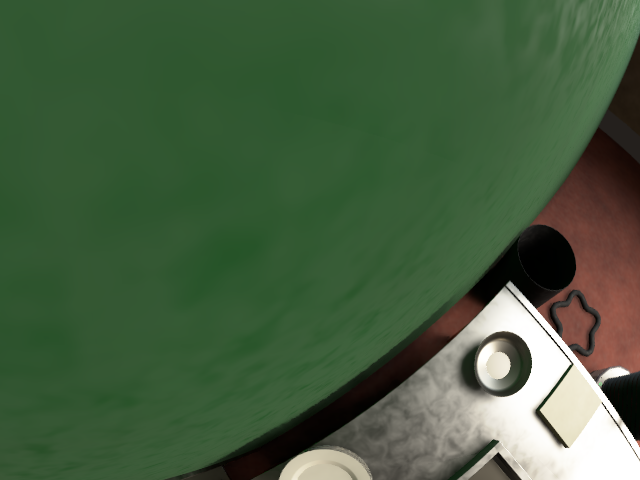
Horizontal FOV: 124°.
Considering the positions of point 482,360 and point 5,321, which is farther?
point 482,360

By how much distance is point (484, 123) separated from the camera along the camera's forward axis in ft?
0.64

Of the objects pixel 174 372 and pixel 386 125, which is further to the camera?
pixel 174 372

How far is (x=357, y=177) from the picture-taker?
0.15m

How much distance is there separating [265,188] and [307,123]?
0.03 metres

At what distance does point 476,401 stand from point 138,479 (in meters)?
1.07

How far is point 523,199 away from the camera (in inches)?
25.45

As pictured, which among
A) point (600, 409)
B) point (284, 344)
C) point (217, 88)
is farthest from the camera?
point (600, 409)

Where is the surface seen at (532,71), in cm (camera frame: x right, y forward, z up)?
(18.7, 18.4, 14.9)

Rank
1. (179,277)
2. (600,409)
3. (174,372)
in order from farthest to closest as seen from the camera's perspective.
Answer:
(600,409)
(174,372)
(179,277)

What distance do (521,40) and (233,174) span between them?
0.702ft

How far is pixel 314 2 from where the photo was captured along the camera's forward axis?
0.07 m

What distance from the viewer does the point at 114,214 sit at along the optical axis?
0.08 meters

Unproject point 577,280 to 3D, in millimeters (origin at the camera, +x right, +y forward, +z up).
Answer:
(2086, 1747, -328)

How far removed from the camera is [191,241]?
4.39 inches

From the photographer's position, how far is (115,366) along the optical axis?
0.13 m

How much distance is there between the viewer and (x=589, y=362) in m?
1.42

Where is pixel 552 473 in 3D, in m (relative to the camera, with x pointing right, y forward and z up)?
(0.866, 0.607, -0.870)

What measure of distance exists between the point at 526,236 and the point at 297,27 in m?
2.00

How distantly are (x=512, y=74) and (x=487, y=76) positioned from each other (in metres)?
0.05

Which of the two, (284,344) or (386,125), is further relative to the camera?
(284,344)

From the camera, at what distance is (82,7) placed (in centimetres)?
3.6

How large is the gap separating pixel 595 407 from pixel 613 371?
105.1 cm
